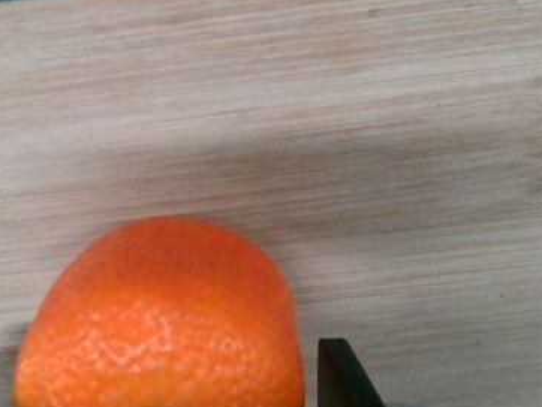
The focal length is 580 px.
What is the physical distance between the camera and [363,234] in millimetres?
165

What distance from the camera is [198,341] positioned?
0.113m

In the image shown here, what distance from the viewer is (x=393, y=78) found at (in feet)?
0.504

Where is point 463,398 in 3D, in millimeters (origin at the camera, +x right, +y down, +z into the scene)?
(56, 57, 184)

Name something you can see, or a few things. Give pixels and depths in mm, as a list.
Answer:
- orange (160, 356): 110 mm

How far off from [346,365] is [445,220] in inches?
2.06

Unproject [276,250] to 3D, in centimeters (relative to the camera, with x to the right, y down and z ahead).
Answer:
(0.1, 1.3, 16.4)

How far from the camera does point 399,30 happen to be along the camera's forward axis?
150mm

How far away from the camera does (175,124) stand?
0.494 ft

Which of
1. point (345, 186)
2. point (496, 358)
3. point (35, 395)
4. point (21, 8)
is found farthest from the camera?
point (496, 358)

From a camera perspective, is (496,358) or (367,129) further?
(496,358)

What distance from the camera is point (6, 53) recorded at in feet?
0.461

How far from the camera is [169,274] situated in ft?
0.396

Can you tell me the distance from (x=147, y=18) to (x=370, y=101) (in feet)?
0.202

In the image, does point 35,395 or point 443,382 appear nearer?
point 35,395

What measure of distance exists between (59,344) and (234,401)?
3.6cm

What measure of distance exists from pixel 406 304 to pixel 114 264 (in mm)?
88

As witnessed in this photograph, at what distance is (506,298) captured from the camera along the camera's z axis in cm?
17.5
